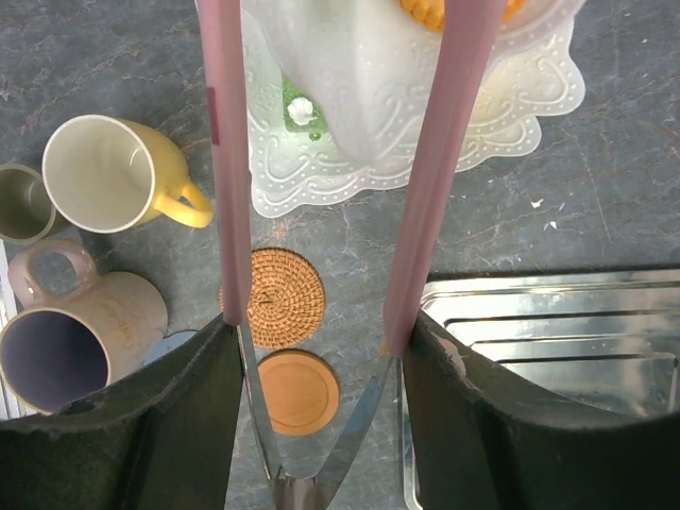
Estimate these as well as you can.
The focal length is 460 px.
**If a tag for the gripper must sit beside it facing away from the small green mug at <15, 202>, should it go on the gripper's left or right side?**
Right.

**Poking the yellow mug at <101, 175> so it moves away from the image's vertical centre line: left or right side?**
Right.

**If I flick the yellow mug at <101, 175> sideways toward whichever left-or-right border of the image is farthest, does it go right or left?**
Right.

